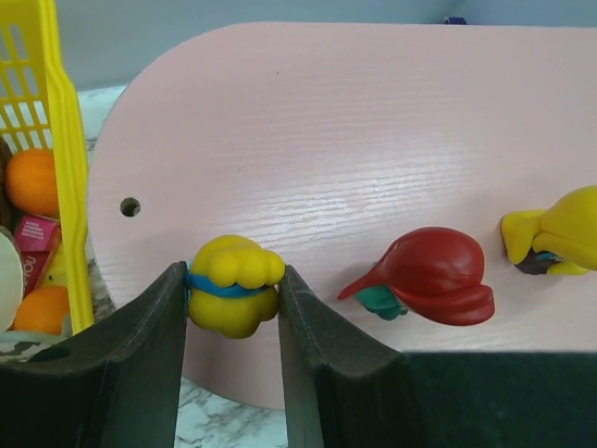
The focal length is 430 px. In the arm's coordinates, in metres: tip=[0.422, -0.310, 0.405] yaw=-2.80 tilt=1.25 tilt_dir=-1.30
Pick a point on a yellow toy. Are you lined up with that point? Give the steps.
Yellow toy: at (233, 274)
Where the gripper would land, going straight down: (233, 273)
Gap right in the image ≈ -0.005 m
Gap up in the image ≈ -0.007 m
Image right, in the arm's axes = (cos(yaw), sin(yaw)) = (cos(-2.80), sin(-2.80)) = (-0.942, -0.335)
Image up, in the arm's axes = (-sin(yaw), cos(yaw)) = (0.335, -0.942)
Move = gap right * image right + gap up * image up = -0.005 * (-0.942, -0.335) + (-0.007) * (0.335, -0.942) = (0.002, 0.008) m
New position = tip + move = (0.422, -0.310) + (0.002, 0.008) = (0.424, -0.302) m
Length of the move = sqrt(0.002^2 + 0.008^2) = 0.008 m
Lined up (within 0.02 m)? 0.008 < 0.02, so yes
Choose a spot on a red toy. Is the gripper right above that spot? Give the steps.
Red toy: at (431, 269)
Where the gripper would land, going straight down: (233, 273)
Gap right in the image ≈ 0.062 m
Gap up in the image ≈ -0.002 m
Image right, in the arm's axes = (cos(yaw), sin(yaw)) = (cos(-2.80), sin(-2.80)) = (-0.942, -0.335)
Image up, in the arm's axes = (-sin(yaw), cos(yaw)) = (0.335, -0.942)
Move = gap right * image right + gap up * image up = 0.062 * (-0.942, -0.335) + (-0.002) * (0.335, -0.942) = (-0.059, -0.019) m
New position = tip + move = (0.422, -0.310) + (-0.059, -0.019) = (0.363, -0.329) m
Length of the move = sqrt((-0.059)^2 + (-0.019)^2) = 0.062 m
Lined up (within 0.02 m)? 0.062 >= 0.02, so no
